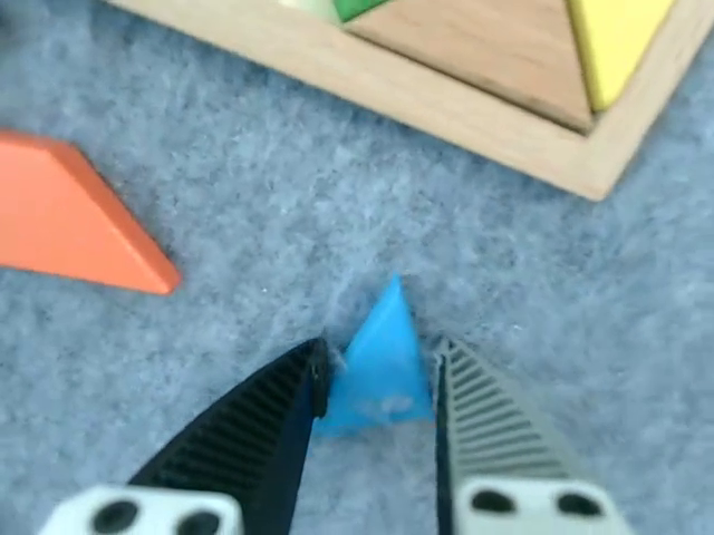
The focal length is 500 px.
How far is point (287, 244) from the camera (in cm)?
10.7
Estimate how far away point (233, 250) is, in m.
0.108
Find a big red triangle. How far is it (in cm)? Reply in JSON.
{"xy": [65, 225], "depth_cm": 9.8}
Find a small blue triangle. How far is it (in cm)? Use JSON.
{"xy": [380, 387], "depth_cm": 11.3}
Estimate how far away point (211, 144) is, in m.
0.100
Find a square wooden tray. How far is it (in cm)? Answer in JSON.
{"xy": [283, 38], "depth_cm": 8.5}
